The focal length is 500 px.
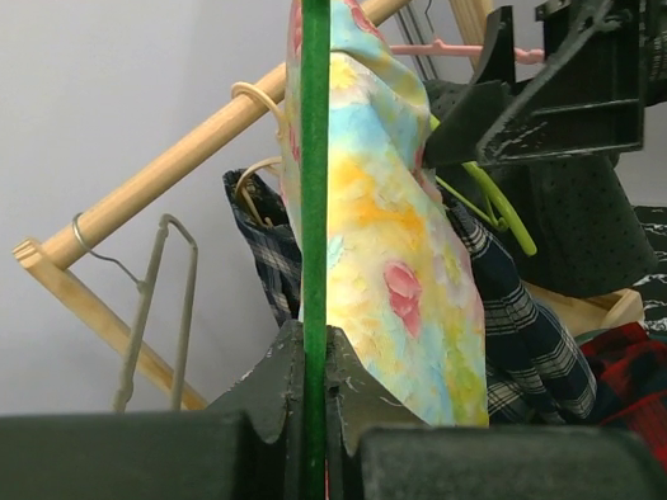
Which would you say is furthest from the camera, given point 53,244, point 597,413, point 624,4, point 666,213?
point 666,213

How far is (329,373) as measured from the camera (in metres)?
0.10

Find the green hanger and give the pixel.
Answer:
(502, 204)

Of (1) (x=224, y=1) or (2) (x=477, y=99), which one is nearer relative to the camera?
(2) (x=477, y=99)

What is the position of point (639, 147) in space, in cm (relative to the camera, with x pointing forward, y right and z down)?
(25.4, 15.5, -5.2)

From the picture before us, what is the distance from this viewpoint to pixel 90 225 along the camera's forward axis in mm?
417

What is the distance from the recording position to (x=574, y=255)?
0.54 meters

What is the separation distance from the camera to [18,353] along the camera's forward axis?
2.131 ft

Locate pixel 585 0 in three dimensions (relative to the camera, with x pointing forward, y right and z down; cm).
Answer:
(25.7, 12.7, -12.6)

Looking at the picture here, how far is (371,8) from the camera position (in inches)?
19.45

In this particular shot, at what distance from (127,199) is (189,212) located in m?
0.36

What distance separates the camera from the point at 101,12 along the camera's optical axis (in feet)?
2.21

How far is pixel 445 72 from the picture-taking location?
1055 millimetres

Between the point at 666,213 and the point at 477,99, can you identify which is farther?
the point at 666,213

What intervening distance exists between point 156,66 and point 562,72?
0.63m

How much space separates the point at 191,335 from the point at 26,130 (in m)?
0.38

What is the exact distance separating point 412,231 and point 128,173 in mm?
588

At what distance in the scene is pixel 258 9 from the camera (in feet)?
2.69
